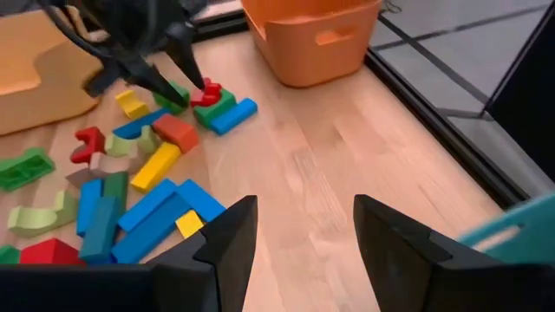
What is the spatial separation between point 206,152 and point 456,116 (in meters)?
1.522

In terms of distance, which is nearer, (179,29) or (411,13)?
(179,29)

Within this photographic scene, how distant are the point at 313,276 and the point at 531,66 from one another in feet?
4.807

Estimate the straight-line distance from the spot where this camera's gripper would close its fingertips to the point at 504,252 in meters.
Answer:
0.190

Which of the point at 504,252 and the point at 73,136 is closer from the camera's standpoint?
the point at 504,252

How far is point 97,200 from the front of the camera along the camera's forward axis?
32.7 cm

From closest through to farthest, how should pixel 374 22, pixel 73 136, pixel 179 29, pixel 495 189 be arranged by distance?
pixel 495 189, pixel 179 29, pixel 374 22, pixel 73 136

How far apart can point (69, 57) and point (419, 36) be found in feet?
7.265

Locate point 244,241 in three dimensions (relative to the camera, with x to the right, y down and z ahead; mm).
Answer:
(-10, 25, 83)

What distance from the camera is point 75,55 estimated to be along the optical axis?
0.435m

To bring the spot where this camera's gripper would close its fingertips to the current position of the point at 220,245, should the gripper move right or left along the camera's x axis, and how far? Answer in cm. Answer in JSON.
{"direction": "left", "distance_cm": 2.4}

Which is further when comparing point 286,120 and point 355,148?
point 286,120

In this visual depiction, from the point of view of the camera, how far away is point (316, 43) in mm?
398

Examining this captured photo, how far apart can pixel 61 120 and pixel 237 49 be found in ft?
1.119

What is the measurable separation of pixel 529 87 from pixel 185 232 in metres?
1.538

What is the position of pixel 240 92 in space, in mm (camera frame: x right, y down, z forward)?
(-66, -110, 477)

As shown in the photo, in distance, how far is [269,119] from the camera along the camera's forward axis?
42.9 cm

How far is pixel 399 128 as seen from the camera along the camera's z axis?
1.271ft

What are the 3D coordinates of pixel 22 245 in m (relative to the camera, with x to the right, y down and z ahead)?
(-0.303, 0.104, 0.330)

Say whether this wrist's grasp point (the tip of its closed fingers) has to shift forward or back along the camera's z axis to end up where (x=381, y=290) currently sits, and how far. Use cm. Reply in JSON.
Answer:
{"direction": "back", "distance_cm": 2.6}

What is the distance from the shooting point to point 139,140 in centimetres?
39.0

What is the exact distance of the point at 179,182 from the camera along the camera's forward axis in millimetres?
367

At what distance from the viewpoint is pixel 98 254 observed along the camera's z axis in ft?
0.933

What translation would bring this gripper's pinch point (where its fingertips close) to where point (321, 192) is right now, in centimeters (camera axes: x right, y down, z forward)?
(3.9, 2.4, 22.7)

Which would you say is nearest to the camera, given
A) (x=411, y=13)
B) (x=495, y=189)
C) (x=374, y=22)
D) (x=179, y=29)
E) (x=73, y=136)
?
(x=495, y=189)

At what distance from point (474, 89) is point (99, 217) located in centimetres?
190.7

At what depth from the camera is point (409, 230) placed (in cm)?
7.5
